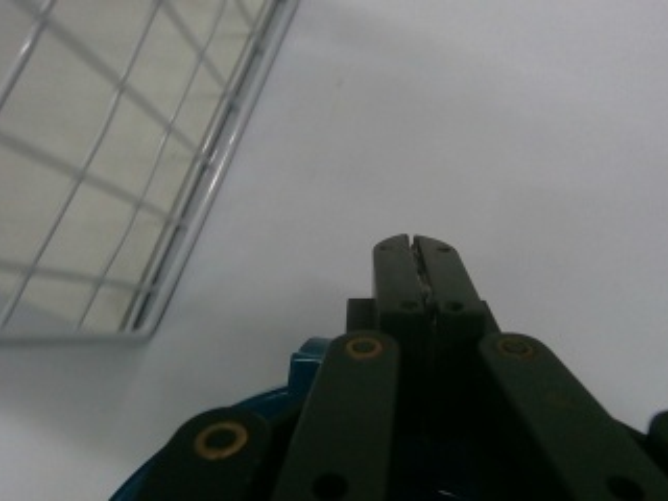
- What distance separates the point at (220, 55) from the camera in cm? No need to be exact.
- roughly 18 cm
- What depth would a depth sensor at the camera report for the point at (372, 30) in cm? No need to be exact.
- roughly 18 cm
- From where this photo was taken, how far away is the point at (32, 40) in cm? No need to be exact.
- roughly 19 cm
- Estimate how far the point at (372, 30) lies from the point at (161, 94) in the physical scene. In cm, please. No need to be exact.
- roughly 9 cm
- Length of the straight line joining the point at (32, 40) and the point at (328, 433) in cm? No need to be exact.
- roughly 21 cm
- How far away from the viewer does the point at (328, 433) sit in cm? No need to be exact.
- roughly 5 cm
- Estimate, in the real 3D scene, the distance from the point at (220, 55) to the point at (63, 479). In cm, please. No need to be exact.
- roughly 17 cm
